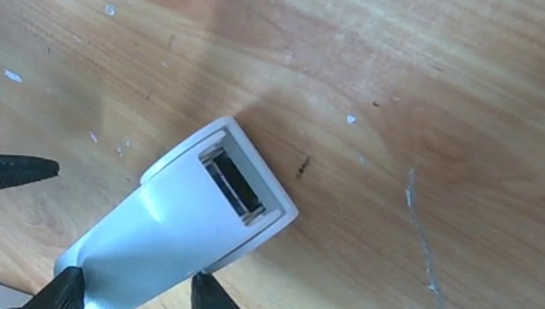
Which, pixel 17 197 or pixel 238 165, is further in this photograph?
pixel 17 197

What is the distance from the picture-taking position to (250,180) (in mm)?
135

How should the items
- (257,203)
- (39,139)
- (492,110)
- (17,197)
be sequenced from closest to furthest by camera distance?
(492,110), (257,203), (39,139), (17,197)

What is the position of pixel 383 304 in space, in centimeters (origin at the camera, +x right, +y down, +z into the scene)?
(2.5, 3.4, 13.9)

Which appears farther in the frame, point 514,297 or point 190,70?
point 190,70

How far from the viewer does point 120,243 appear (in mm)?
131

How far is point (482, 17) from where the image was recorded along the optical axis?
108mm

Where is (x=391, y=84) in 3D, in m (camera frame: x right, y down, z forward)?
(0.022, -0.013, 0.120)

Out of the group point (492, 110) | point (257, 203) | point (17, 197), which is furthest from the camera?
point (17, 197)

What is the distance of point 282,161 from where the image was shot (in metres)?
0.140

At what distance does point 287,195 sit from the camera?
5.38 inches

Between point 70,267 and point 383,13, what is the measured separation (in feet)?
0.284

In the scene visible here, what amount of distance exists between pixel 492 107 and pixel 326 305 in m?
0.063

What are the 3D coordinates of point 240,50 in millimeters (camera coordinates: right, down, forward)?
(-8, -23, 135)

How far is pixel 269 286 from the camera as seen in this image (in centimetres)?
15.6

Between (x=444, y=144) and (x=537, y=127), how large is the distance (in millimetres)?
16

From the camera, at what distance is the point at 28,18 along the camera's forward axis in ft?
0.554

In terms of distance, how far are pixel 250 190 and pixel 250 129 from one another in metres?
0.016

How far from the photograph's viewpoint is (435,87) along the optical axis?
11.6cm

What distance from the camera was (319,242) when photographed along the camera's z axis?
14.2cm

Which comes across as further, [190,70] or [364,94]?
[190,70]

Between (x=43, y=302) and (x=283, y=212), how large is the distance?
0.055 meters
